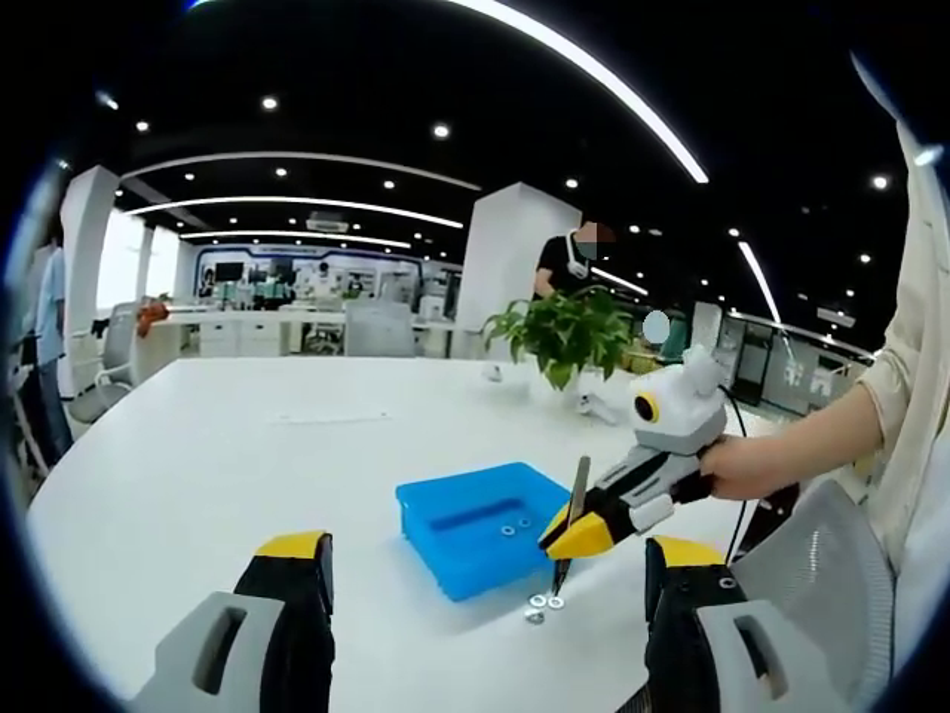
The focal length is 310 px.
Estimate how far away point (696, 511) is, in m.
0.381
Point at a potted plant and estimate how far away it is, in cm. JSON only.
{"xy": [575, 333], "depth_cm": 71.6}
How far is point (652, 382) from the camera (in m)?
0.222
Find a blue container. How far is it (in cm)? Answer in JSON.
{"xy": [477, 523], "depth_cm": 32.3}
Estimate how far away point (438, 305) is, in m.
3.464
